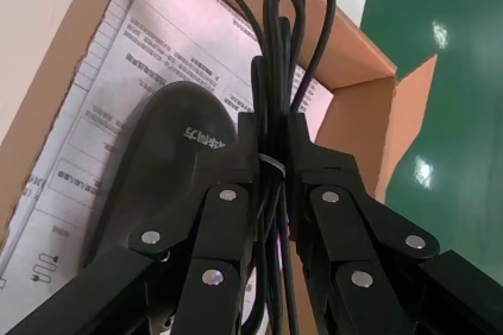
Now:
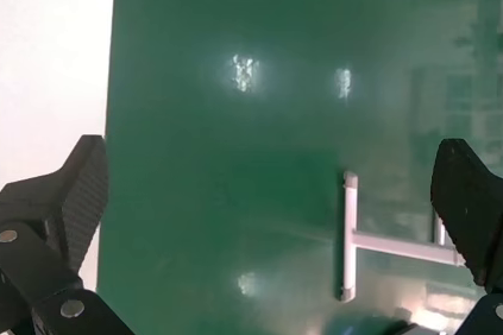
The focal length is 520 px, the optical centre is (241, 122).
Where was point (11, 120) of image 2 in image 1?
out of view
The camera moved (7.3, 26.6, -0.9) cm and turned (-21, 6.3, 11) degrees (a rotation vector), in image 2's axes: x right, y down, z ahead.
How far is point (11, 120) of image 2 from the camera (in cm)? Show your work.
In image 1: out of view, so can't triangulate
Estimated depth ≈ 28.0 cm
